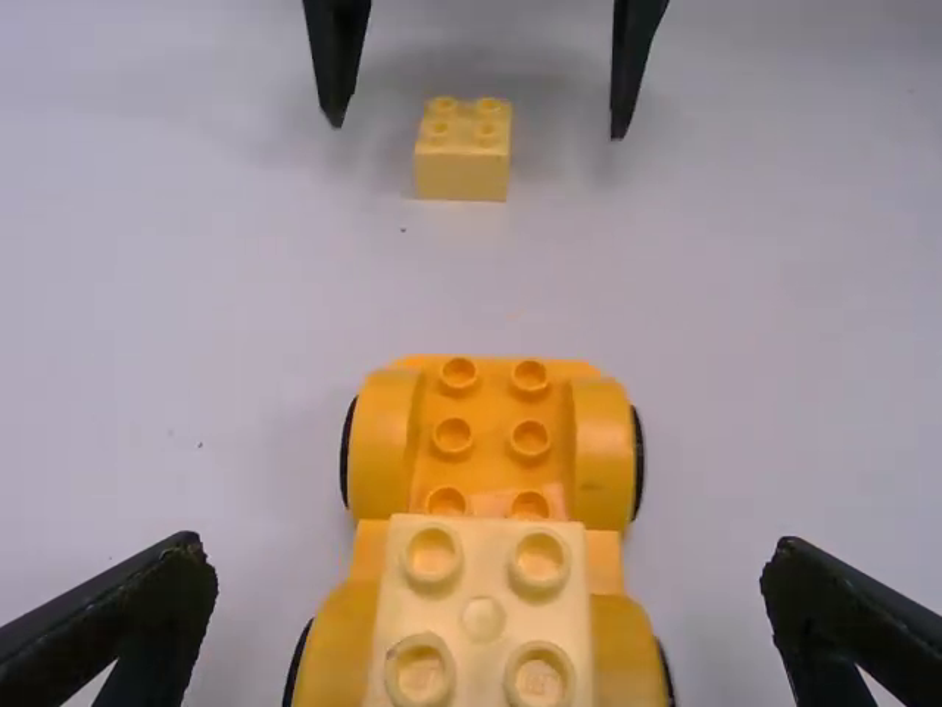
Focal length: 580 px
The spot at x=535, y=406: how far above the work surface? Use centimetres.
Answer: 2.2 cm
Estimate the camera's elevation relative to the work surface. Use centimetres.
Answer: 13.0 cm
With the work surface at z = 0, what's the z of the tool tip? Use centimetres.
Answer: 3.4 cm
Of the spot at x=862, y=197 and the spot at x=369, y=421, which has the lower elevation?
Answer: the spot at x=862, y=197
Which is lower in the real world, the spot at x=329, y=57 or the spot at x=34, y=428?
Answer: the spot at x=34, y=428
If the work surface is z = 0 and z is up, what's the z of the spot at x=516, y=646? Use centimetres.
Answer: 4.0 cm
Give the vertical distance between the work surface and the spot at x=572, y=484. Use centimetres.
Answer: 2.6 cm
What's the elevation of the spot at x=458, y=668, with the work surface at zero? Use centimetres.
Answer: 4.1 cm
